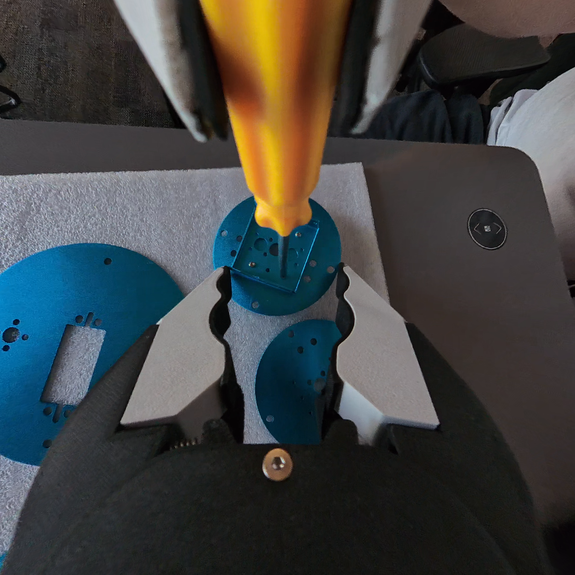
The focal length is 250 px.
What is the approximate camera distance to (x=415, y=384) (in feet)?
0.228

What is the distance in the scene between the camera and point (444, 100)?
1.239ft

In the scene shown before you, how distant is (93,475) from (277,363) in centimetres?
10.8

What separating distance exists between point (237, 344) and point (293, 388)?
0.044m

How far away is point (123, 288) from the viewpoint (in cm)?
14.9

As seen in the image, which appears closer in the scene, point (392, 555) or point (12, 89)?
point (392, 555)

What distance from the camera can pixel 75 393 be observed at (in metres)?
0.136

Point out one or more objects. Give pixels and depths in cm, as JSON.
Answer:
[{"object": "small blue disc", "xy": [277, 291], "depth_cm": 15.1}, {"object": "white foam sheet", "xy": [116, 210], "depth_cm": 15.8}, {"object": "screwdriver", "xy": [277, 120], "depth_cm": 4.2}, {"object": "rectangular cut-out", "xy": [67, 346], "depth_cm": 14.0}]

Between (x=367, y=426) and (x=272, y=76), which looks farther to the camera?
(x=367, y=426)

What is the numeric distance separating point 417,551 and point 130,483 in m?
0.051

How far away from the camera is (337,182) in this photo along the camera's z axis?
18.7cm

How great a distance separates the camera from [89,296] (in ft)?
0.476

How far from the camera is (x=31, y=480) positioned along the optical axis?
0.413 feet

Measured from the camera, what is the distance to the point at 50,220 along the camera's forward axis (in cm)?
15.1

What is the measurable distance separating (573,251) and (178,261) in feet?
1.185

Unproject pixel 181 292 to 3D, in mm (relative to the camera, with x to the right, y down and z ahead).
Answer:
(-66, 3, 156)

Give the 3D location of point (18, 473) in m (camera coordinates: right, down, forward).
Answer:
(-0.137, 0.095, 0.125)

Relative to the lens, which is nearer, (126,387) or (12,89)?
(126,387)
